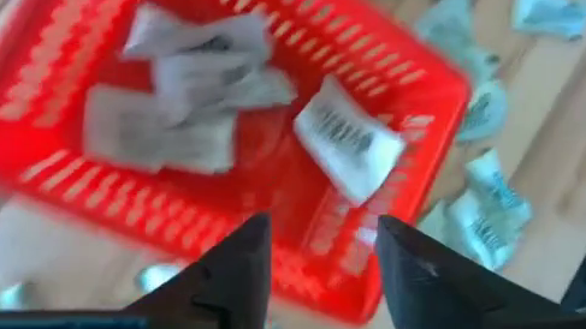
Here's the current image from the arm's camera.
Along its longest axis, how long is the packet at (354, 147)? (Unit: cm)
5.3 centimeters.
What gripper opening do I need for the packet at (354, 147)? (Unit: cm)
3.7 centimeters.
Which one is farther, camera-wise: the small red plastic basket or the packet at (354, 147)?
The packet.
